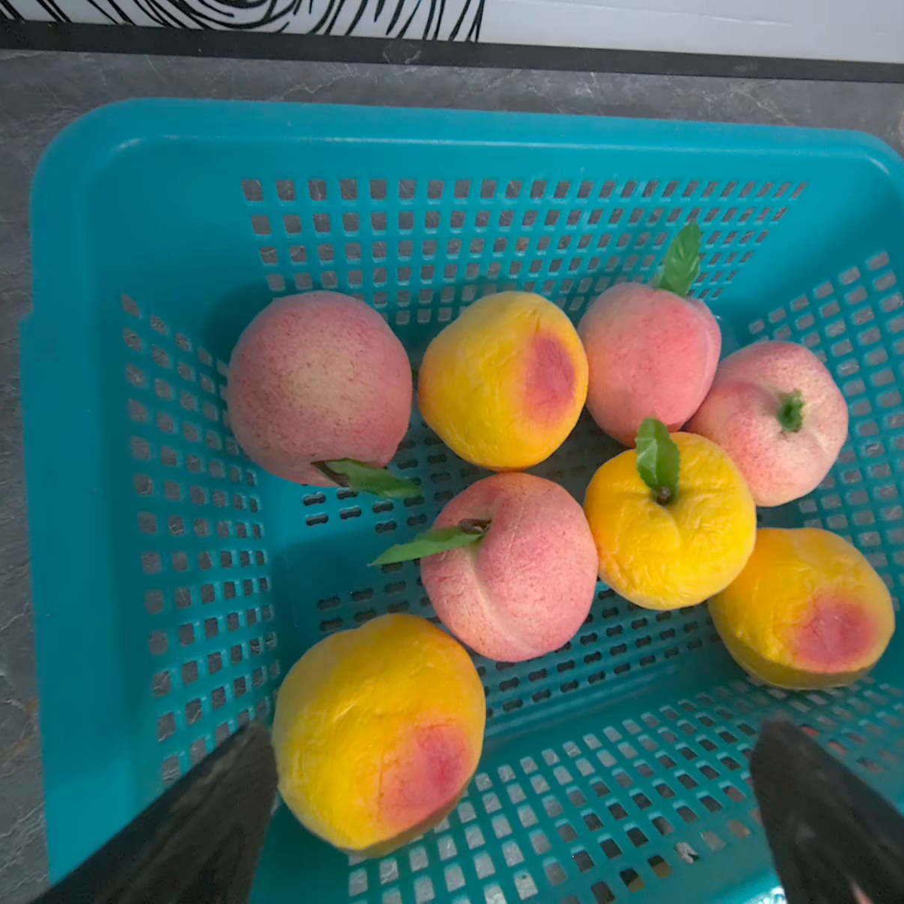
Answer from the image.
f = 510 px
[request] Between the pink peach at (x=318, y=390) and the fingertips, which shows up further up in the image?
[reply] the pink peach at (x=318, y=390)
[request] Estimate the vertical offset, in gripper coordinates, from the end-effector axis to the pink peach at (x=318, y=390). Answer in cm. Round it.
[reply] up: 3
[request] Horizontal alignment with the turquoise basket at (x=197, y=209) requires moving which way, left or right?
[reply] left
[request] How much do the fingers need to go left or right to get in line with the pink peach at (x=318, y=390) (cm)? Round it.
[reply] left: 7
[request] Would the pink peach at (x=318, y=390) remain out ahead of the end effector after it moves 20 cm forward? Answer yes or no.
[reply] no
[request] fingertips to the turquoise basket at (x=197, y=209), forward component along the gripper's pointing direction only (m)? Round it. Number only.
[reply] 0.12
